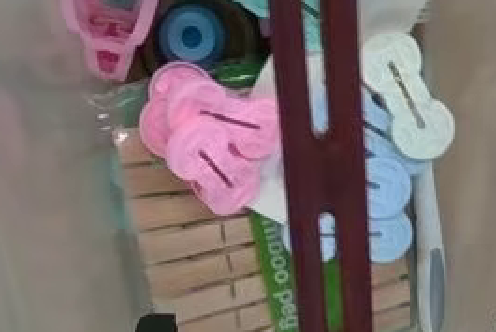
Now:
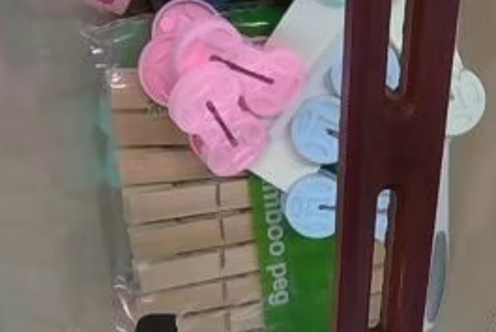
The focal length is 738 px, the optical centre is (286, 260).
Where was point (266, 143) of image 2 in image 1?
[260, 182]
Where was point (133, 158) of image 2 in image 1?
[144, 206]
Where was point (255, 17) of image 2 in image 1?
[239, 72]
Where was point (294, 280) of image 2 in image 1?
[301, 304]
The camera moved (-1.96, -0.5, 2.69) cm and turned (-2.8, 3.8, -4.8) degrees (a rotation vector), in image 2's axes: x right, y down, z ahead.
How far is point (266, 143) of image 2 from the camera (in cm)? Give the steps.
Match in image 1: (260, 182)
Lens distortion: small
Corrected for the turn = (260, 182) rotated by (2.8, -3.8, 4.8) degrees = (219, 141)
Parallax in x = 219 - 266 = -47 px
Pixels from centre = 219 - 286 = -67 px
Depth = (focal length * move right - pixels from centre * move ahead) / parallax = (738 * (-1.96) - (-67) * 2.69) / (-47) = (-1446.48 - (-180.23)) / (-47) = -1266.25 / (-47) = 26.9 cm
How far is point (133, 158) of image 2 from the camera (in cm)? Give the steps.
Match in image 1: (144, 206)
Lens distortion: small
Corrected for the turn = (144, 206) rotated by (2.8, -3.8, 4.8) degrees = (98, 154)
Parallax in x = 98 - 133 = -35 px
Pixels from centre = 98 - 286 = -188 px
Depth = (focal length * move right - pixels from centre * move ahead) / parallax = (738 * (-1.96) - (-188) * 2.69) / (-35) = (-1446.48 - (-505.72)) / (-35) = -940.76 / (-35) = 26.9 cm
